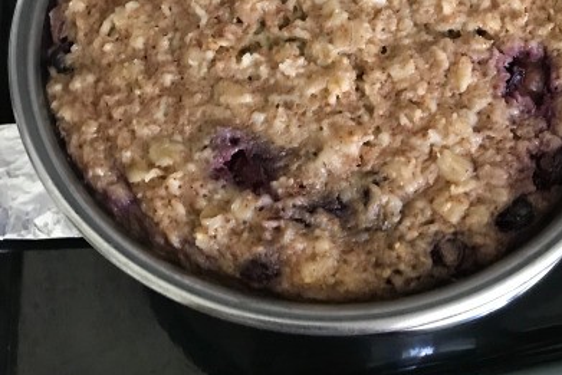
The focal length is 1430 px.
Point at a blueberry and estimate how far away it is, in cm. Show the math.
Pixel: (245, 161)
Edges: (210, 142), (276, 177)
Size in the image = sqrt((276 - 210)^2 + (177 - 142)^2) = 75 px
True size ≈ 2.7 cm
Distance = focal length * true size / size in the image = 1430 * 2.7 / 75 = 51.5 cm
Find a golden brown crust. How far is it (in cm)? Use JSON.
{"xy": [328, 66], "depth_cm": 52.1}
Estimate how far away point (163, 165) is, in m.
0.511
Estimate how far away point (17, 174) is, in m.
0.547
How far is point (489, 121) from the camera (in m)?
0.521
